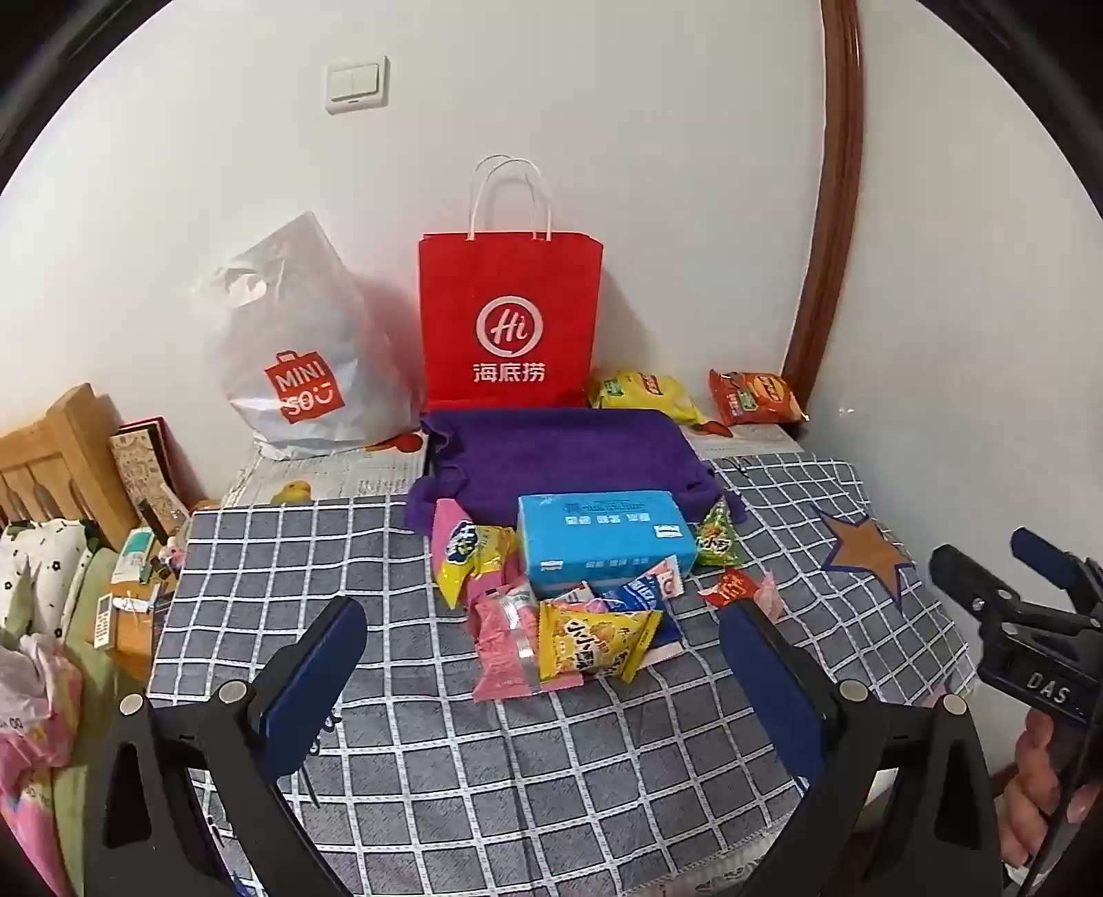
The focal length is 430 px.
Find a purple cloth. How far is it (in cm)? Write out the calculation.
Position in the image: (496, 456)
Endpoints: (428, 473), (700, 460)
Size in the image = sqrt((700 - 428)^2 + (473 - 460)^2) = 272 px
True size ≈ 33.6 cm
Distance = focal length * true size / size in the image = 430 * 33.6 / 272 = 53.1 cm
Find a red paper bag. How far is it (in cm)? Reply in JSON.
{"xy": [507, 303], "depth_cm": 50.0}
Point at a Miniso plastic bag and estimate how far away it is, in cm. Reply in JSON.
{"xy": [296, 347], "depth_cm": 42.6}
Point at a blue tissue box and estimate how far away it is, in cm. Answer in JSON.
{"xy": [603, 540], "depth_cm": 36.0}
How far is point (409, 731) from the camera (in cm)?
25.9
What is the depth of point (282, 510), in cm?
41.6
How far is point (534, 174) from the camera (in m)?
0.486
